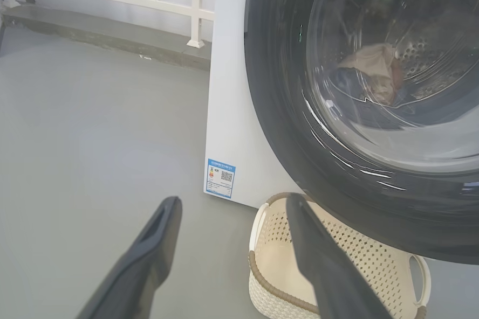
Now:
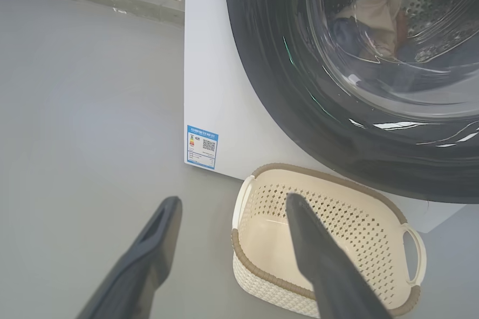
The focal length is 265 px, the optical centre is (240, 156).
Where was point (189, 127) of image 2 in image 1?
[209, 160]
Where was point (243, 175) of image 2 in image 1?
[258, 204]
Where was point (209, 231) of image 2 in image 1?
[226, 256]
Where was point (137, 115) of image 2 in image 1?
[161, 149]
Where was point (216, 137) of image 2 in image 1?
[233, 169]
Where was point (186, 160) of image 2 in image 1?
[205, 190]
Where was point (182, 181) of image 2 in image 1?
[201, 209]
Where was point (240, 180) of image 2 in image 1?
[256, 208]
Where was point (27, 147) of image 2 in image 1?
[64, 178]
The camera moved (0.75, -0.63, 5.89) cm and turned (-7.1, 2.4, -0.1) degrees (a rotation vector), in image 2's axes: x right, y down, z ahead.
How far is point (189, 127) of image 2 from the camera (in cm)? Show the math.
In image 1: (209, 160)
Lens distortion: small
Without the rotation = (209, 160) rotated by (7.1, -2.4, 0.1) degrees = (197, 127)
Shift in x = 197 − 189 = 8 px, too small to triangulate
Depth by eye ≈ 52.0 cm
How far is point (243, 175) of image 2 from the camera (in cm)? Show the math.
In image 1: (258, 204)
Lens distortion: small
Without the rotation = (258, 204) rotated by (7.1, -2.4, 0.1) degrees = (247, 171)
Shift in x = 247 − 243 = 4 px, too small to triangulate
Depth by eye ≈ 57.9 cm
